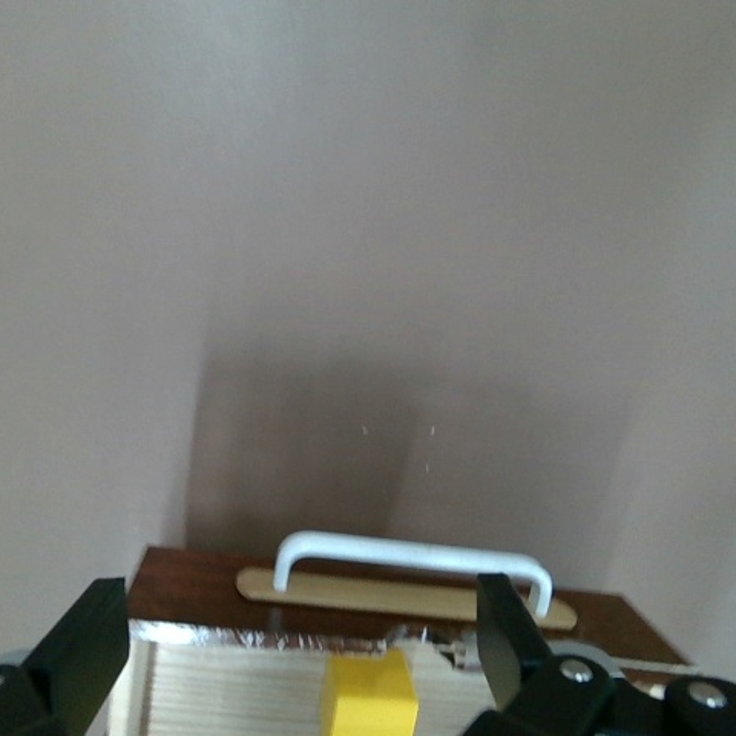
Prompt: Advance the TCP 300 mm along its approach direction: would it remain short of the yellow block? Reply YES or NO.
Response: NO

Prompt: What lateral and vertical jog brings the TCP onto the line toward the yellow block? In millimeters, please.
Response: right by 29; down by 148

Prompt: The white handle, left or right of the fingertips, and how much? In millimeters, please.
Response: right by 2

